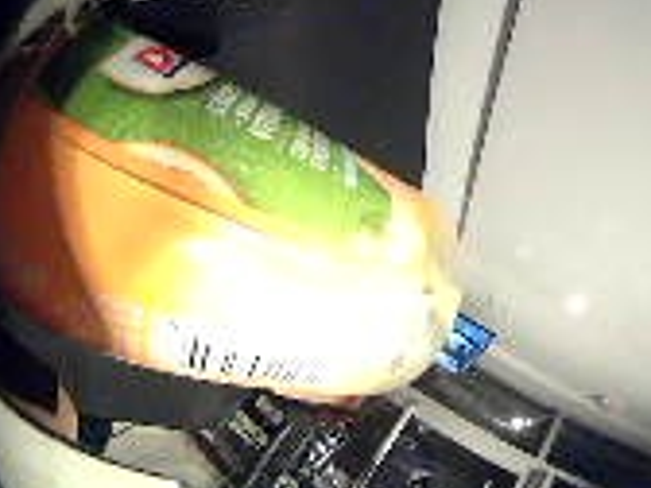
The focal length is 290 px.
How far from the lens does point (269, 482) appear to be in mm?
1048

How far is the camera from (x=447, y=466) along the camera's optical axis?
6.212ft

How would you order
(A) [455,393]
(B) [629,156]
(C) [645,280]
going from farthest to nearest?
(A) [455,393]
(C) [645,280]
(B) [629,156]

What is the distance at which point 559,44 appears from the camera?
352 mm

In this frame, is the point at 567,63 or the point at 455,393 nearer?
the point at 567,63

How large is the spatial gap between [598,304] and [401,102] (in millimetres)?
797

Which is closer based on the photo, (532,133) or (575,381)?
(532,133)

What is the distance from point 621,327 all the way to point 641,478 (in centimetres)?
223.3

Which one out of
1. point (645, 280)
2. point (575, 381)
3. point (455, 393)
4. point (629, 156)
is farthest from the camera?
point (455, 393)

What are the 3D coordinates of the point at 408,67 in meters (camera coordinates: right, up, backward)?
(0.142, 0.374, -0.568)

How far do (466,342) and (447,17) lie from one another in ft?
3.793

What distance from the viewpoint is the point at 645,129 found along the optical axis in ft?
0.942

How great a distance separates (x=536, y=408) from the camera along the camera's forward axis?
1.600 m

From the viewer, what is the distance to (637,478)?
3.308 feet

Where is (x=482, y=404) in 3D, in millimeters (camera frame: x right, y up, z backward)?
(1067, -1241, -1843)

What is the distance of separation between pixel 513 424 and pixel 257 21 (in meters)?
2.508

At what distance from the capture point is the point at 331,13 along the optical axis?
1.281ft

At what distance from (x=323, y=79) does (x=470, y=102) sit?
1.136 ft

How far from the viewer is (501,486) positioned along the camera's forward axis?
1.606 metres

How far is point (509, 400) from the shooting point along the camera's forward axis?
1.736 meters

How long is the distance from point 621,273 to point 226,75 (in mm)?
899

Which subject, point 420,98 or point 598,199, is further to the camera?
point 420,98

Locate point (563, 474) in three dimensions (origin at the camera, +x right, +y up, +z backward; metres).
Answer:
(1.488, -1.745, -1.296)
